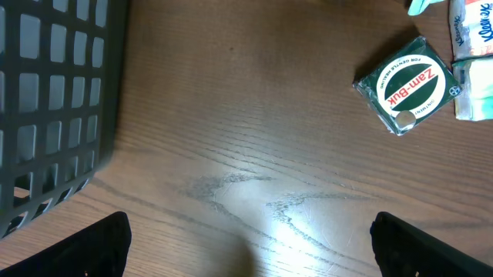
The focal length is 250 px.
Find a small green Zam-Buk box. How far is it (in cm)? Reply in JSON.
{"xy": [411, 85], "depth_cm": 21.5}
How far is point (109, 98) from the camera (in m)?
0.266
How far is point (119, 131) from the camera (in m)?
0.299
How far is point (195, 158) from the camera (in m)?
0.288
